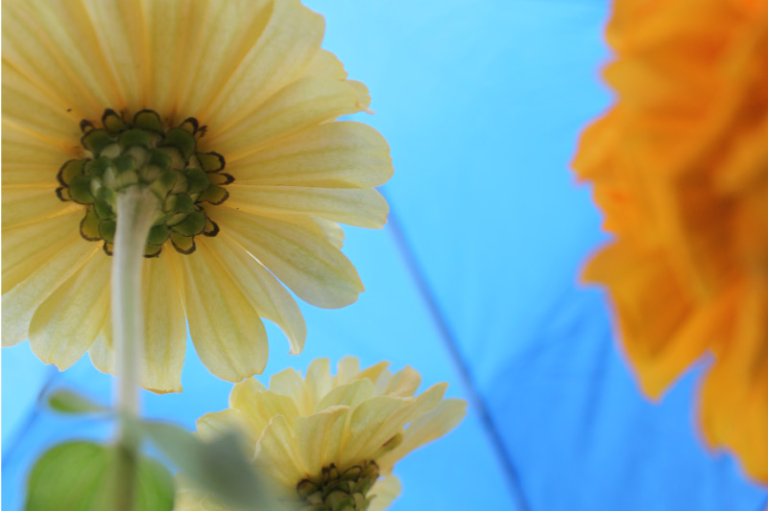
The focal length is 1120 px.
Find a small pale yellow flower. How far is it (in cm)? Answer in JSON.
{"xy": [331, 431], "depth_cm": 15.9}
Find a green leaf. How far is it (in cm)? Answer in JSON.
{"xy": [93, 480], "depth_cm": 11.6}
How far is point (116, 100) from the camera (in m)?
0.141
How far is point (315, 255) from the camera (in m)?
0.156
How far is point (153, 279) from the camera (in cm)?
15.4
